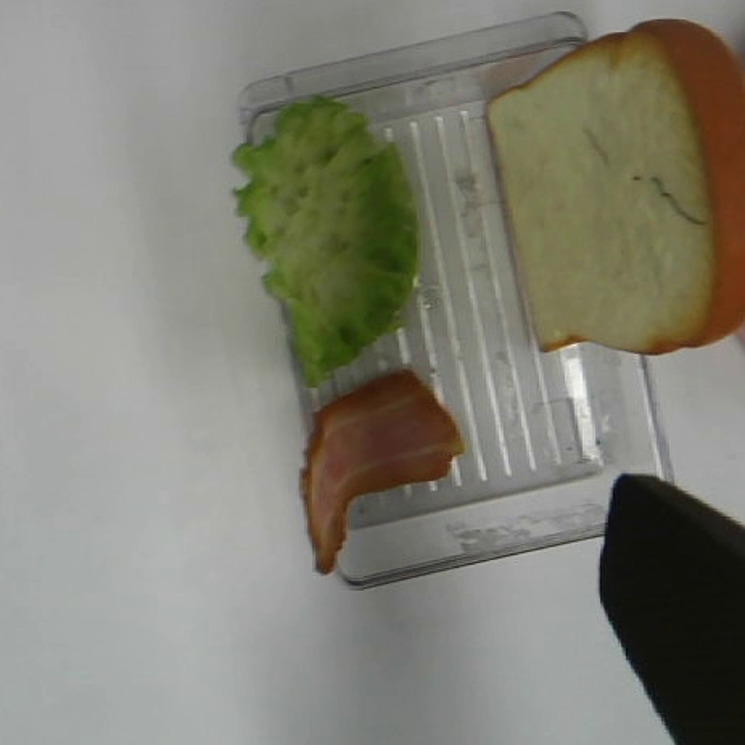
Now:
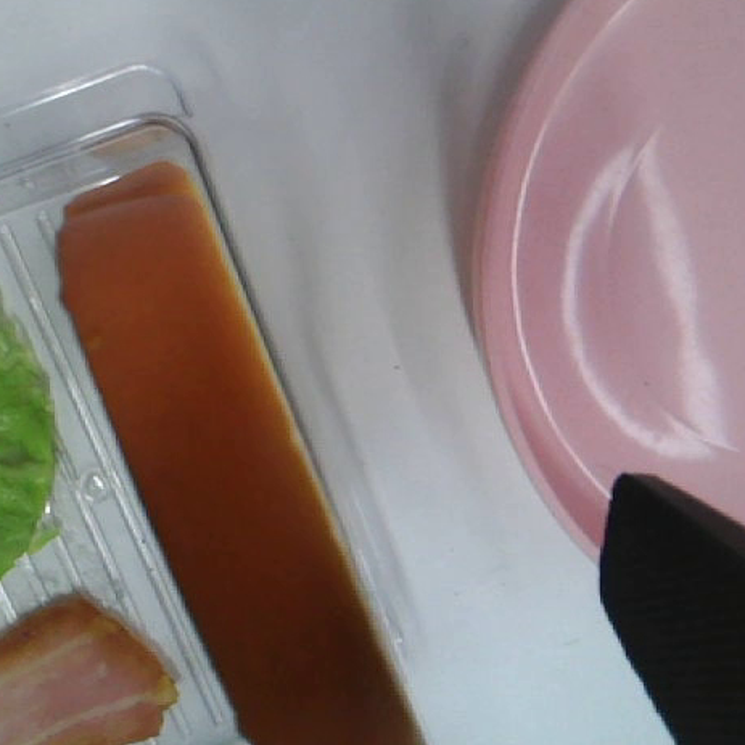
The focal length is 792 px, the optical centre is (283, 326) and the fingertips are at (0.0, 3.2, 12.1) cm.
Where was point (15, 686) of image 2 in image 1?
[357, 426]
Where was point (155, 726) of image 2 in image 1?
[444, 468]
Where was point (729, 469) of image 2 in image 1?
out of view
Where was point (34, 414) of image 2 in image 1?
[407, 242]
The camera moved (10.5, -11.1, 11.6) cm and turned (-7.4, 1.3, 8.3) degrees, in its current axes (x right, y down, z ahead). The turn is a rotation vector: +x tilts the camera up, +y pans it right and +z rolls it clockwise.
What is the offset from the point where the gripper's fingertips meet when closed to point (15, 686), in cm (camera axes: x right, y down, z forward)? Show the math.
In image 1: (357, 426)
Lens distortion: small
Corrected for the turn = (357, 426) rotated by (7.4, -1.3, -8.3) degrees = (345, 313)
Disparity in y = 313 - 686 = -373 px
Pixels from centre = 313 - 326 = -13 px
Depth = (focal length * move down - pixels from centre * move ahead) / disparity = (792 * (-11.1) - (-13) * 11.6) / (-373) = (-8791.2 - (-150.8)) / (-373) = -8640.4 / (-373) = 23.2 cm
Right of the camera ≈ -7.8 cm
Down from the camera ≈ 10.4 cm
From the fingertips = (right, down, depth) - fingertips = (-7.8, 10.4, 23.2) - (0.0, 3.2, 12.1) = (-7.8, 7.2, 11.1) cm
Is that point where the fingertips would close? no
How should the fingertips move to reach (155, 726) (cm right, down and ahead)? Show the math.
In image 1: (444, 468)
Lens distortion: small
Corrected for the turn = (444, 468) rotated by (7.4, -1.3, -8.3) degrees = (435, 341)
Disparity in y = 341 - 726 = -385 px
Pixels from centre = 341 - 326 = 15 px
Depth = (focal length * move down - pixels from centre * move ahead) / disparity = (792 * (-11.1) - 15 * 11.6) / (-385) = (-8791.2 - 174) / (-385) = -8965.2 / (-385) = 23.3 cm
Right of the camera ≈ -3.7 cm
Down from the camera ≈ 11.6 cm
From the fingertips = (right, down, depth) - fingertips = (-3.7, 11.6, 23.3) - (0.0, 3.2, 12.1) = (-3.7, 8.4, 11.2) cm
Is that point where the fingertips would close? no
